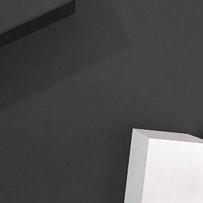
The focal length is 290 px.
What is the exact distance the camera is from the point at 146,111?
180 millimetres

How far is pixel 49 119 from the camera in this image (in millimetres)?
175

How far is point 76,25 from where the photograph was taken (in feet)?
0.57

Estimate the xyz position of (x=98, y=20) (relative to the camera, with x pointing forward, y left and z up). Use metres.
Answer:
(0.176, 0.002, 0.048)

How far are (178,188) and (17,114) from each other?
9.8cm

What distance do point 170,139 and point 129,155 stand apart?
4.2 centimetres

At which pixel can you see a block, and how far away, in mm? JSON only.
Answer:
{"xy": [169, 177], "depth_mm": 139}

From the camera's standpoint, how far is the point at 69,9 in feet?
0.53

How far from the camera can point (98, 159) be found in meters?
0.18

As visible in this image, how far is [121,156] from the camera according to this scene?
17.9cm

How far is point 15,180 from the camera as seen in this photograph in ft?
0.57

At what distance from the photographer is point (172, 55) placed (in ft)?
0.59

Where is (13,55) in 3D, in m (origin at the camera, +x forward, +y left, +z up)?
(0.173, 0.050, 0.026)
